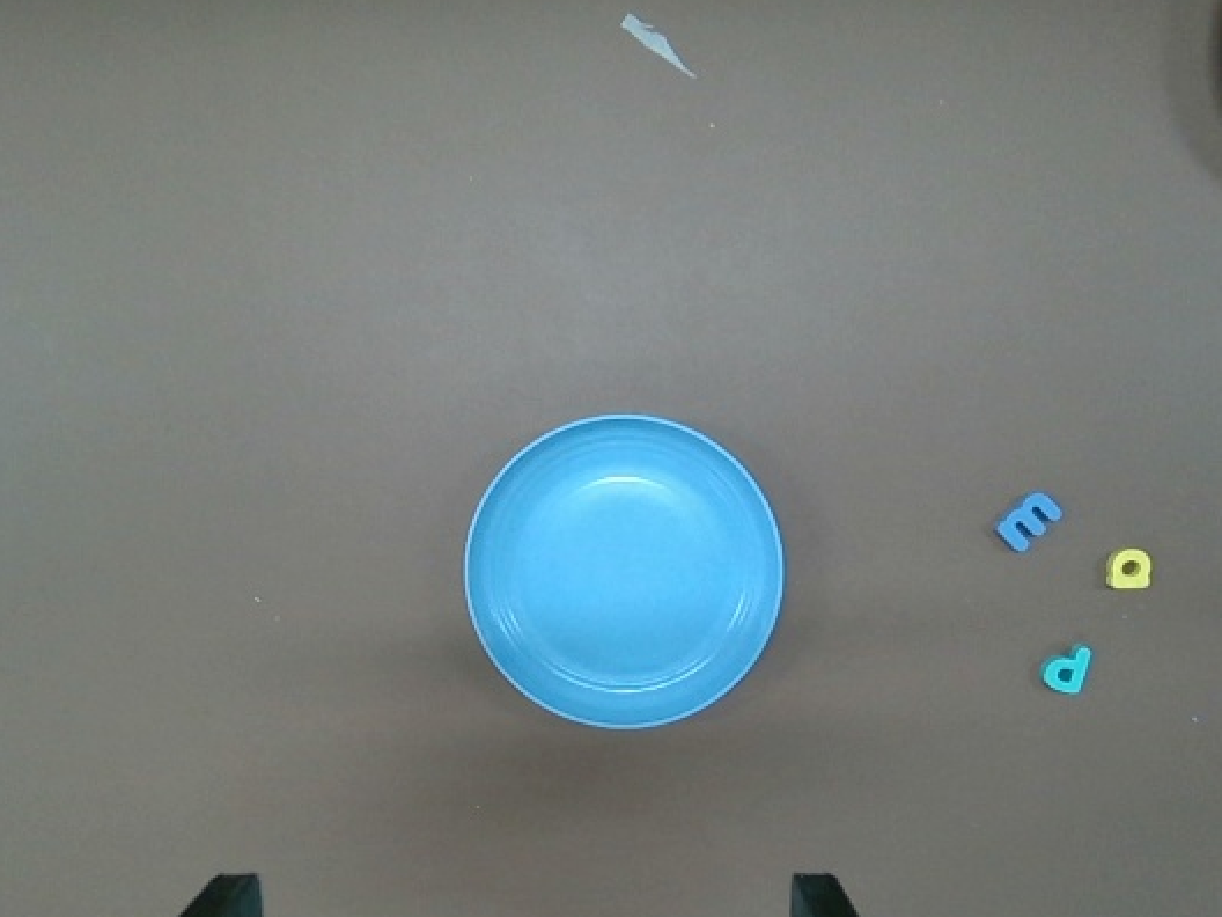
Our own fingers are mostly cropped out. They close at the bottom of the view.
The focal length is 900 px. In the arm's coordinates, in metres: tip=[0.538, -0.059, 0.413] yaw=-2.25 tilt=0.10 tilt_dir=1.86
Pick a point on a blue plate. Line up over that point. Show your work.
Blue plate: pixel (626, 573)
Going straight down, the gripper lands at: (604, 544)
Error right in the picture ≈ 0.013 m
Error up in the picture ≈ -0.019 m
Picture right, in the arm's axes = (cos(yaw), sin(yaw)) = (cos(-2.25), sin(-2.25)) = (-0.628, -0.778)
Picture up, in the arm's axes = (-sin(yaw), cos(yaw)) = (0.778, -0.628)
Move = error right × picture right + error up × picture up = 0.013 × (-0.628, -0.778) + (-0.019) × (0.778, -0.628) = (-0.023, 0.002) m
Goal = tip + move = (0.538, -0.059) + (-0.023, 0.002) = (0.515, -0.057) m
Length of the move = √((-0.023)² + 0.002²) = 0.023 m
Lined up to begin with (within 0.02 m)? 0.023 ≥ 0.02, so no
